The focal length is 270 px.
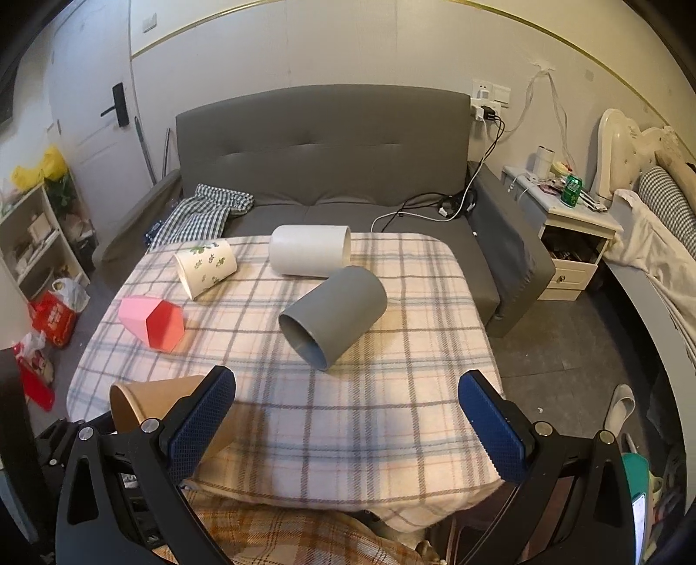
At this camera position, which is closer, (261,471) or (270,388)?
(261,471)

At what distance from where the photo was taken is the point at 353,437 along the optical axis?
219 millimetres

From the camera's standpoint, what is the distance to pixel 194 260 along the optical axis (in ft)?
1.033

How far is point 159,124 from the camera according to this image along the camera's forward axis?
0.824 meters

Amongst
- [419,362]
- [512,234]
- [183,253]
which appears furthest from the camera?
[512,234]

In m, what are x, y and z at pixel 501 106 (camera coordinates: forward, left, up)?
(0.743, -0.609, 0.737)

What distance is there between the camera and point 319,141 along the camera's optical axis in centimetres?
83.2

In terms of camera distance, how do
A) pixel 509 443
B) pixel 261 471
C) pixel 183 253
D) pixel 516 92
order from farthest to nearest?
pixel 516 92 > pixel 183 253 > pixel 261 471 > pixel 509 443

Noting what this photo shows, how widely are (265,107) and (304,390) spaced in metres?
0.946

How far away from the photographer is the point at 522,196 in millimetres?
822

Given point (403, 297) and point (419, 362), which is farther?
point (403, 297)

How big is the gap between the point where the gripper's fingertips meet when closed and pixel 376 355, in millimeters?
159

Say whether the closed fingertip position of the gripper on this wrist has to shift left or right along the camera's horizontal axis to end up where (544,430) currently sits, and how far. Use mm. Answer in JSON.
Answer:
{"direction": "right", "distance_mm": 61}

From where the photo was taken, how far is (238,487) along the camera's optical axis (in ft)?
0.583

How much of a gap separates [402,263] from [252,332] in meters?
0.233

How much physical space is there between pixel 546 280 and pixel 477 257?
0.249 meters

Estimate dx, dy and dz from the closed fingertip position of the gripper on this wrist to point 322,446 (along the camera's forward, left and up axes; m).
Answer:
(0.083, 0.024, -0.102)

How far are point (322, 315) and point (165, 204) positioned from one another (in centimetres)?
105.5

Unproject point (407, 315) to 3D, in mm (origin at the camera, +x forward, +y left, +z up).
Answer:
(321, -72, -29)

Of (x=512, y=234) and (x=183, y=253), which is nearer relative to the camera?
(x=183, y=253)

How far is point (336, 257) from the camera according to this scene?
32.5cm

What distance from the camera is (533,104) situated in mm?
695

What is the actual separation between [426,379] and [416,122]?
0.852 m

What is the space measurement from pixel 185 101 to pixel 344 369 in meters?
1.245

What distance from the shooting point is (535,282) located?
527 millimetres

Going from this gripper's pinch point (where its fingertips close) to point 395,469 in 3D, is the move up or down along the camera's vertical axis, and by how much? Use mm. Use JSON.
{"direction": "down", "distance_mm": 118}

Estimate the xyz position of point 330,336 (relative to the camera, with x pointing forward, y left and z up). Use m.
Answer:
(0.237, 0.016, -0.039)
